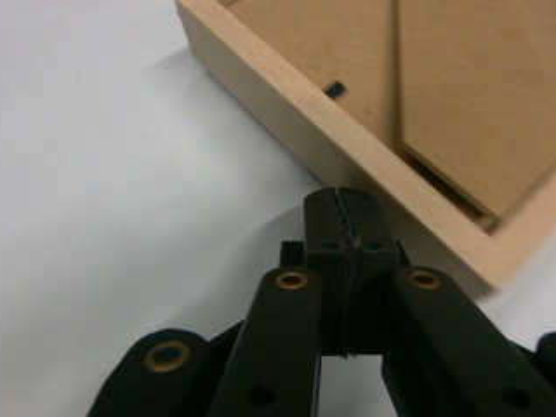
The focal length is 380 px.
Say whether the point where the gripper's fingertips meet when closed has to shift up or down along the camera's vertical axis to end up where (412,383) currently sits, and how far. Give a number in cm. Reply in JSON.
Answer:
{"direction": "down", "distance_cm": 2.3}

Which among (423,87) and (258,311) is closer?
(258,311)

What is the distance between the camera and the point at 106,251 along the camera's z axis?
11.9 centimetres

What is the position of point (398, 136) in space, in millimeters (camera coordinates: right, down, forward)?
(42, -25, 130)

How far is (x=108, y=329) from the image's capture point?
0.358 ft

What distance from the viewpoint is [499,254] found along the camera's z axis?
91 millimetres

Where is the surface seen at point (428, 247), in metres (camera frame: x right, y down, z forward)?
(0.038, 0.010, 0.092)

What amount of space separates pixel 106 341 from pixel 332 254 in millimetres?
73

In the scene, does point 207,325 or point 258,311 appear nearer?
point 258,311

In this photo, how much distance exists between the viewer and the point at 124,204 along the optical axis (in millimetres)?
126

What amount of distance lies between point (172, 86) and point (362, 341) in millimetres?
115

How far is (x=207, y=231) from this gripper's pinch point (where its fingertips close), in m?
0.04

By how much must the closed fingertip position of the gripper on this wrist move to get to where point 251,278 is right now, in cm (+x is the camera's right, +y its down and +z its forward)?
(-2.4, 1.3, 0.1)

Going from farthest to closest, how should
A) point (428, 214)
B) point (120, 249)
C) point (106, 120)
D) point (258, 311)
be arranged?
point (106, 120) → point (120, 249) → point (428, 214) → point (258, 311)

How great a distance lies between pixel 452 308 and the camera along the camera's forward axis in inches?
2.45

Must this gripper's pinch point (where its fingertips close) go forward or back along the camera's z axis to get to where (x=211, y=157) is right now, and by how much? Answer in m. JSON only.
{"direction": "forward", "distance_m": 0.019}

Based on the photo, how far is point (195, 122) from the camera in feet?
0.45

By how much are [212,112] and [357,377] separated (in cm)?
10.1

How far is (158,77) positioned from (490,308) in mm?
140

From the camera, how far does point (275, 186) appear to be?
12.5 cm

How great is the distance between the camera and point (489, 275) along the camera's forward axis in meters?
0.09

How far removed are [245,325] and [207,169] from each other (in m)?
0.08

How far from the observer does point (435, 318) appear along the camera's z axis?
0.06 meters

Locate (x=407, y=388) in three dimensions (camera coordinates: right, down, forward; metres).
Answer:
(0.023, 0.032, 0.066)

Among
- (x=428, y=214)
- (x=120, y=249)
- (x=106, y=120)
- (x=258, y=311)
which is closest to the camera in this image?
(x=258, y=311)

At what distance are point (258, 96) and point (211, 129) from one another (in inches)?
0.91
